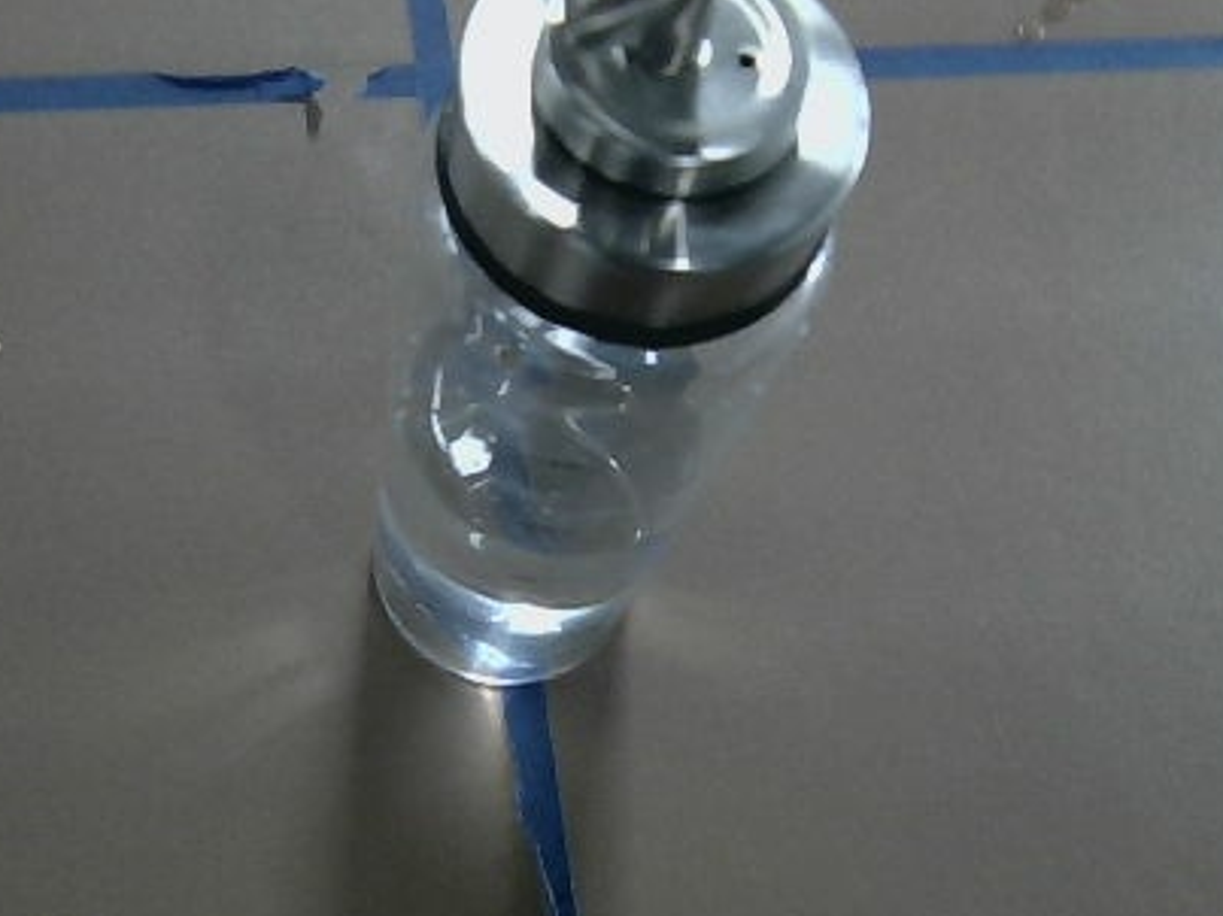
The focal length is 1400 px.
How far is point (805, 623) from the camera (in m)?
0.331
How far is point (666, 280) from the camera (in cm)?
16.8
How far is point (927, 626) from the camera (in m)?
0.335
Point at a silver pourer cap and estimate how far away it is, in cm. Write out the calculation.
Location: (653, 122)
Endpoints: (450, 211), (850, 49)
Apparent span = √((850 - 450)² + (211 - 49)²) = 432 px
True span ≈ 5.3 cm
Distance = focal length × true span / apparent span = 1400 × 5.3 / 432 = 17.2 cm
